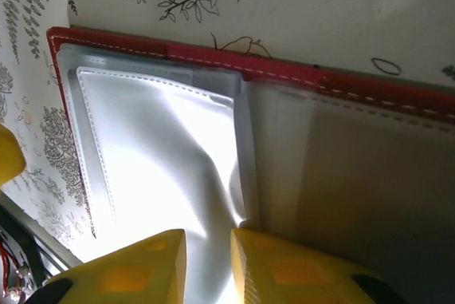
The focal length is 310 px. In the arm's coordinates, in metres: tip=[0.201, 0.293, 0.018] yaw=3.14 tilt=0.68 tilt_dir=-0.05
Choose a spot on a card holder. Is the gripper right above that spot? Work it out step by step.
Card holder: pixel (190, 55)
Spot straight below the gripper: (221, 234)
Gap right in the image ≈ -0.011 m
Gap up in the image ≈ 0.054 m
Image right, in the arm's axes = (cos(yaw), sin(yaw)) = (cos(3.14), sin(3.14)) = (-1.000, 0.002)
Image up, in the arm's axes = (-sin(yaw), cos(yaw)) = (-0.002, -1.000)
Move = gap right × image right + gap up × image up = -0.011 × (-1.000, 0.002) + 0.054 × (-0.002, -1.000) = (0.011, -0.054) m
Target = tip + move = (0.201, 0.293) + (0.011, -0.054) = (0.212, 0.239) m
Distance to move = √(0.011² + (-0.054)²) = 0.055 m
Lined up (within 0.02 m)? 0.055 ≥ 0.02, so no
